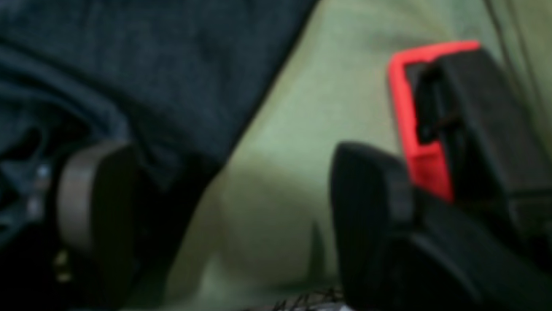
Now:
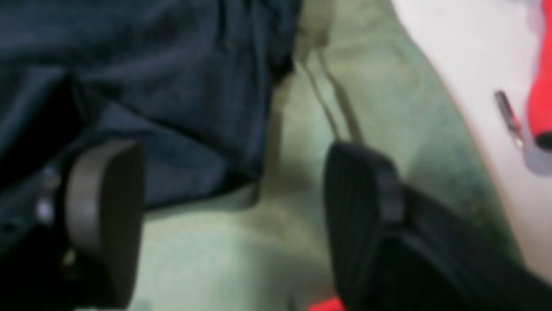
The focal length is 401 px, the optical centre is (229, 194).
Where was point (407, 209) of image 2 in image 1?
on the gripper
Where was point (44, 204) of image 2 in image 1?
on the gripper
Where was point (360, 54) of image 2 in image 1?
out of view
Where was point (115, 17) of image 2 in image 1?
out of view
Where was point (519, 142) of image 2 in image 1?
out of view
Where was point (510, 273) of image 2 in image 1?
on the gripper
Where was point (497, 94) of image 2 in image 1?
out of view
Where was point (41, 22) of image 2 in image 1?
out of view
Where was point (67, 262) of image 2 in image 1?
on the gripper
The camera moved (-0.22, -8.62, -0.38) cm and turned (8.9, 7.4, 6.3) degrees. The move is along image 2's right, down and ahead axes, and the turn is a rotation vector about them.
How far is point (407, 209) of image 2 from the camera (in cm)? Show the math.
Match in image 1: it moves with the camera, so can't triangulate
Depth ~ 7.9 cm
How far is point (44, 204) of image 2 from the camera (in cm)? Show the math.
Match in image 1: it moves with the camera, so can't triangulate
Depth ~ 8.0 cm
